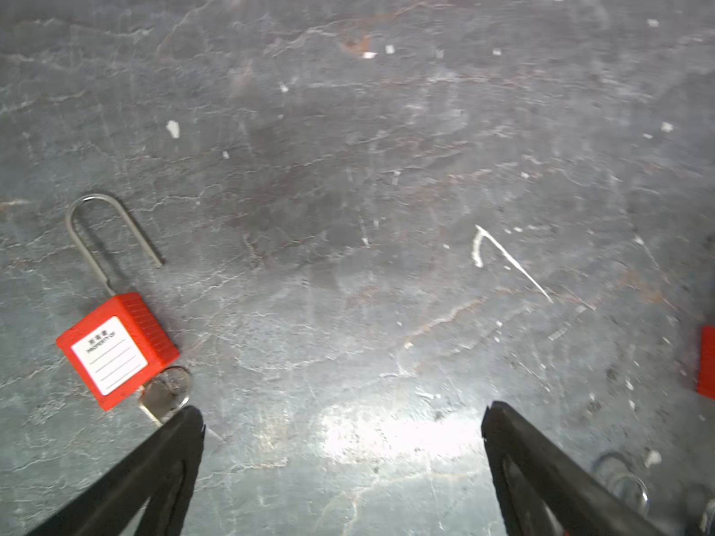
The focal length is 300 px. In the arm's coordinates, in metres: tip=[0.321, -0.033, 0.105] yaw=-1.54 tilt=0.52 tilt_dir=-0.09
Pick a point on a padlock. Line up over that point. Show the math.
Padlock: at (119, 349)
Where the gripper would land: (329, 349)
Offset right in the image ≈ -0.112 m
Offset up in the image ≈ 0.006 m
Image right, in the arm's axes = (cos(yaw), sin(yaw)) = (cos(-1.54), sin(-1.54)) = (0.031, -1.000)
Image up, in the arm's axes = (-sin(yaw), cos(yaw)) = (1.000, 0.031)
Move = offset right × image right + offset up × image up = -0.112 × (0.031, -1.000) + 0.006 × (1.000, 0.031) = (0.003, 0.112) m
Goal = tip + move = (0.321, -0.033) + (0.003, 0.112) = (0.324, 0.079) m
Length of the move = √(0.003² + 0.112²) = 0.112 m
Already lined up (within 0.02 m)? 0.112 ≥ 0.02, so no
